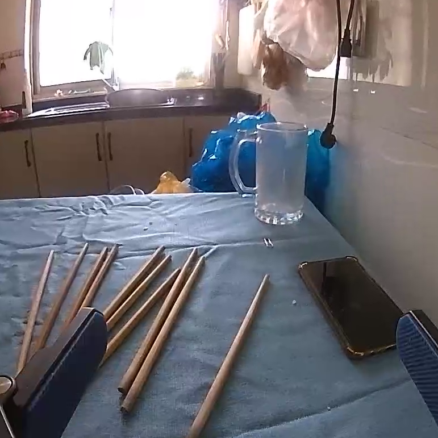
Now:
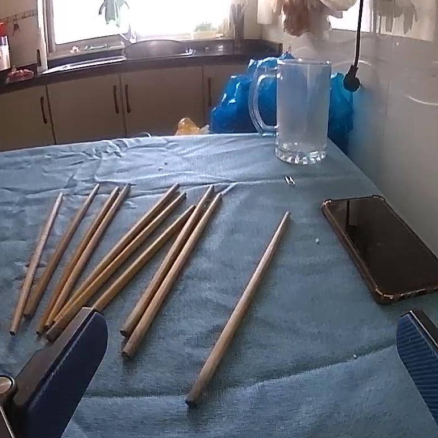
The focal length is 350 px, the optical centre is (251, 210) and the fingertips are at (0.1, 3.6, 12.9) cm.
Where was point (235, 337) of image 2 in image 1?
[222, 393]
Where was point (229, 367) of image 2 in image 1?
[217, 420]
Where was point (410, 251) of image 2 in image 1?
[380, 311]
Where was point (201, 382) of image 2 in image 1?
[193, 432]
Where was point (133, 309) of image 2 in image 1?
[128, 367]
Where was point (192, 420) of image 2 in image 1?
out of view
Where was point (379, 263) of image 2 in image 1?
[351, 323]
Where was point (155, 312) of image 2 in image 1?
[148, 371]
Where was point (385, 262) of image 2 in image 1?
[356, 322]
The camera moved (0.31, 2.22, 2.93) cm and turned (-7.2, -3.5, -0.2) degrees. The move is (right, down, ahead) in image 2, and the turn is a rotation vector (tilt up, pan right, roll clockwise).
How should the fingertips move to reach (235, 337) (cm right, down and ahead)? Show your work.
Same point in image 1: (222, 393)
Lens distortion: too large to triangulate
Depth ~ 23.2 cm
Right of the camera ~ -1.1 cm
Down from the camera ~ 8.9 cm
Offset = (right, down, depth) - fingertips = (-1.1, 8.9, 23.2) - (0.1, 3.6, 12.9) = (-1.2, 5.3, 10.3) cm
Between the fingers? no
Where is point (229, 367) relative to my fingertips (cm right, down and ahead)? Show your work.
Same point in image 1: (217, 420)
Lens distortion: too large to triangulate
Depth ~ 20.9 cm
Right of the camera ~ -1.5 cm
Down from the camera ~ 10.1 cm
Offset = (right, down, depth) - fingertips = (-1.5, 10.1, 20.9) - (0.1, 3.6, 12.9) = (-1.6, 6.5, 8.0) cm
Between the fingers? no
